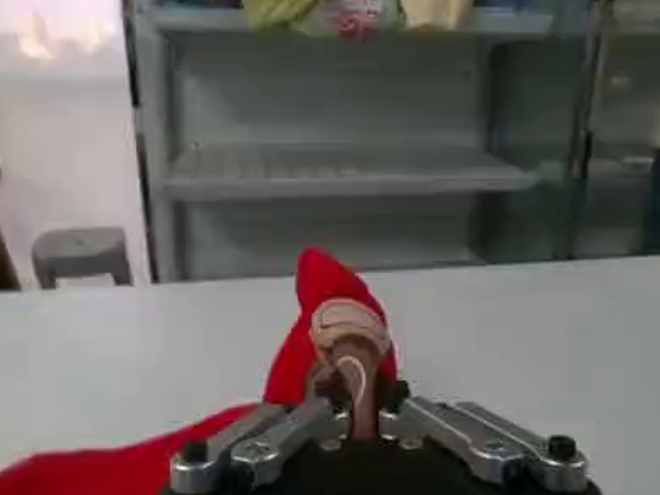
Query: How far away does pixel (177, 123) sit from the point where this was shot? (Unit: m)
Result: 1.54
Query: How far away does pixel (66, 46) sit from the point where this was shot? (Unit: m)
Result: 1.63
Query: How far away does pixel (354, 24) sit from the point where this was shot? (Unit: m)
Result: 1.16
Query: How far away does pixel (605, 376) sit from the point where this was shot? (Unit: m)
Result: 0.44
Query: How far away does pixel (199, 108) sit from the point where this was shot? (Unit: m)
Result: 1.54
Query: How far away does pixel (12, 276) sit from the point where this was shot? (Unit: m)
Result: 1.50
